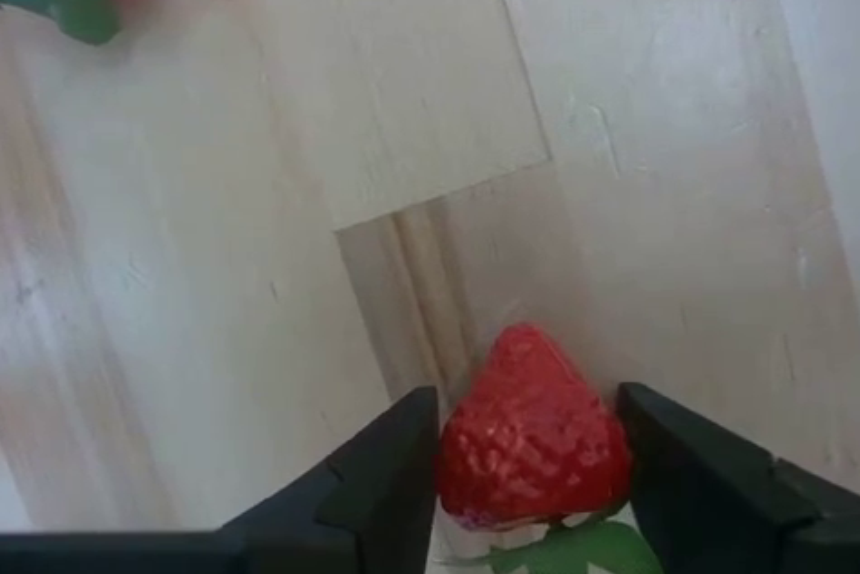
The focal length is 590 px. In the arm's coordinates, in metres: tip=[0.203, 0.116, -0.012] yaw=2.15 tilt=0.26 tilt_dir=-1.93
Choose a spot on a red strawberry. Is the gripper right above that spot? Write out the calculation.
Red strawberry: at (529, 451)
Going straight down, the gripper lands at: (530, 406)
Error right in the picture ≈ 0.002 m
Error up in the picture ≈ -0.001 m
Picture right, in the arm's axes = (cos(yaw), sin(yaw)) = (cos(2.15), sin(2.15)) = (-0.547, 0.837)
Picture up, in the arm's axes = (-sin(yaw), cos(yaw)) = (-0.837, -0.547)
Move = error right × picture right + error up × picture up = 0.002 × (-0.547, 0.837) + (-0.001) × (-0.837, -0.547) = (0.000, 0.002) m
Target = tip + move = (0.203, 0.116) + (0.000, 0.002) = (0.203, 0.118) m
Distance to move = √(0.000² + 0.002²) = 0.002 m
Lined up (within 0.02 m)? 0.002 < 0.02, so yes
